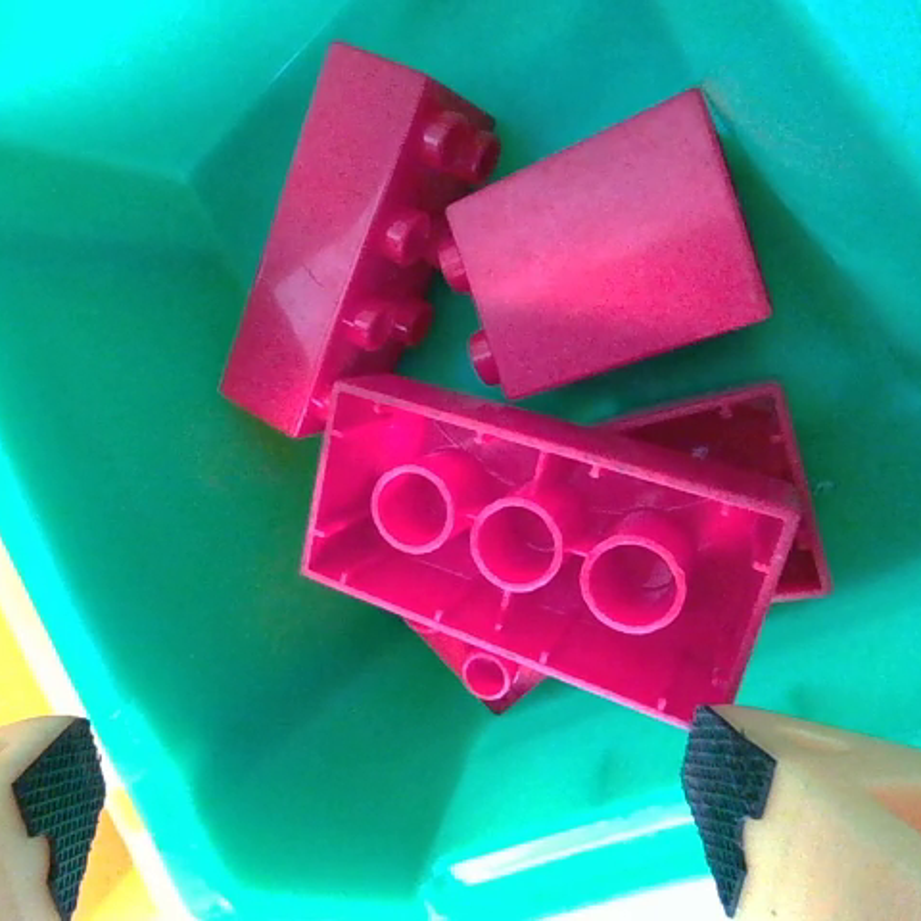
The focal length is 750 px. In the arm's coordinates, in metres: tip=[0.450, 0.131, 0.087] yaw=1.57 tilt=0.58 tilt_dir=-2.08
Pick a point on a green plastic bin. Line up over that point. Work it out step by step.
Green plastic bin: at (47, 173)
Going straight down, the gripper lands at: (489, 651)
Gap right in the picture: about -0.091 m
Gap up in the picture: about 0.083 m
Picture right, in the arm's axes = (cos(yaw), sin(yaw)) = (cos(1.57), sin(1.57)) = (0.001, 1.000)
Picture up, in the arm's axes = (-sin(yaw), cos(yaw)) = (-1.000, 0.001)
Move = gap right * picture right + gap up * picture up = -0.091 * (0.001, 1.000) + 0.083 * (-1.000, 0.001) = (-0.083, -0.091) m
Target = tip + move = (0.450, 0.131) + (-0.083, -0.091) = (0.367, 0.040) m
Distance to move = sqrt((-0.083)^2 + (-0.091)^2) = 0.123 m
Lined up before moving (within 0.02 m)? 0.123 >= 0.02, so no
